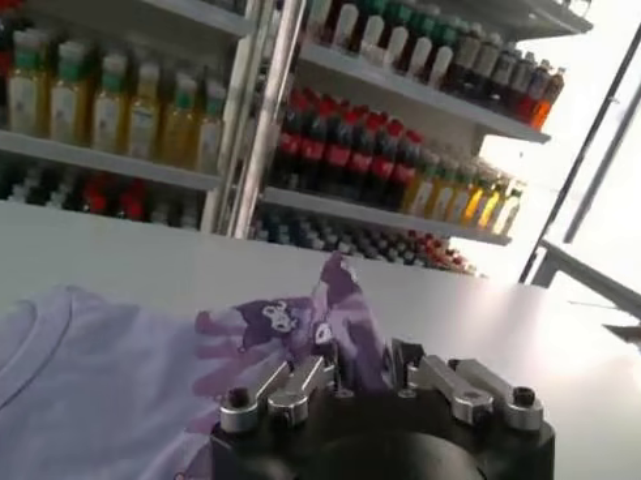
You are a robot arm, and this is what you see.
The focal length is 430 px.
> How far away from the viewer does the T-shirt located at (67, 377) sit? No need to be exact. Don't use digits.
two hundred eighty millimetres
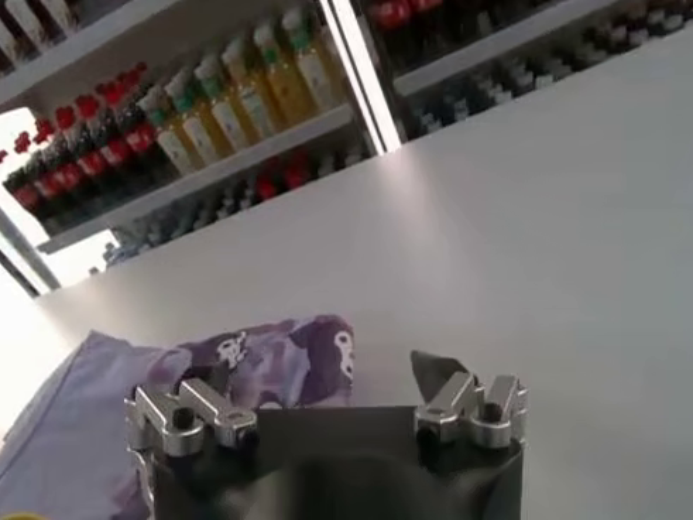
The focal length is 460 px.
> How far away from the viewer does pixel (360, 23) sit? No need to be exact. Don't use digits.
eight hundred twenty-five millimetres
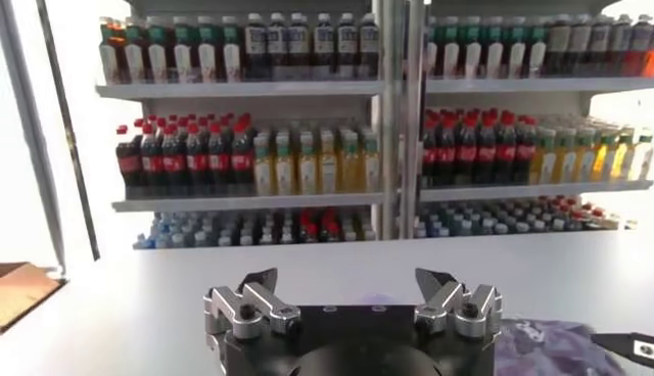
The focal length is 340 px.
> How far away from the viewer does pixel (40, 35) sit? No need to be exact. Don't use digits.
one thousand four hundred eighty-five millimetres
